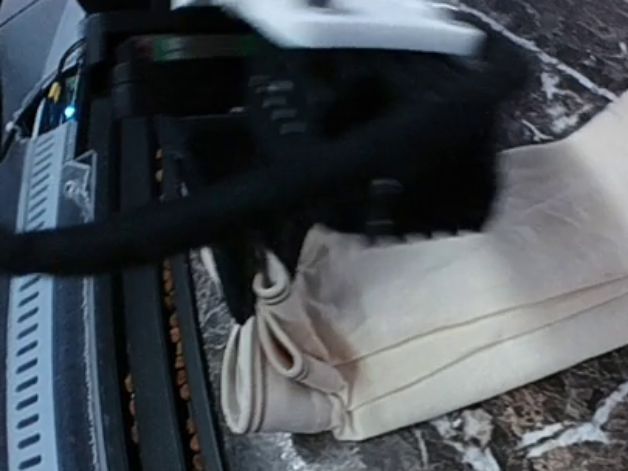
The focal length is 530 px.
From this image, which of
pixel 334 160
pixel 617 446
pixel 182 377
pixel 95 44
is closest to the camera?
pixel 334 160

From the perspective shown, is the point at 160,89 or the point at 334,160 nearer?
the point at 334,160

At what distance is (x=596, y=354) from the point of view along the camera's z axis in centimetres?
16.5

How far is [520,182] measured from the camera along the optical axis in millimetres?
211

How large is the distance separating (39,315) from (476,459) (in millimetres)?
239

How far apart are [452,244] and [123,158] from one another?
0.724 feet

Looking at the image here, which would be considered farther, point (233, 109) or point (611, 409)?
point (611, 409)

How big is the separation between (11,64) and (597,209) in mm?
566

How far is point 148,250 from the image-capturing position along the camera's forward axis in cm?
6.7

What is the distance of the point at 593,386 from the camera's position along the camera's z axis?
0.17 m

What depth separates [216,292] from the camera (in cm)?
24.3

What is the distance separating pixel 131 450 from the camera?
8.53 inches

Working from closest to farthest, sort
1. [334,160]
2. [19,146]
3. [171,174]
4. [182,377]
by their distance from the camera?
[334,160], [182,377], [171,174], [19,146]

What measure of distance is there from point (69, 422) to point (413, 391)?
0.543ft

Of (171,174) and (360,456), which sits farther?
(171,174)

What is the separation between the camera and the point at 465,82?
0.228 feet

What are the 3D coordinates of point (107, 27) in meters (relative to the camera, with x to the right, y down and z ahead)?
(-0.052, -0.053, 0.121)

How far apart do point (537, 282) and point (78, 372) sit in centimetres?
21.4

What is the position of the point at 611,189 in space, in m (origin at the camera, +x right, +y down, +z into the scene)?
(0.118, -0.020, 0.189)

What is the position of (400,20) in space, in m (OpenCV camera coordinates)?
(0.013, -0.034, 0.078)

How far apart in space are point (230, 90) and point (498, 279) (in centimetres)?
11.5

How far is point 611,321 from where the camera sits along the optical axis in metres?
0.17

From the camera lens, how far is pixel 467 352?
17.6cm
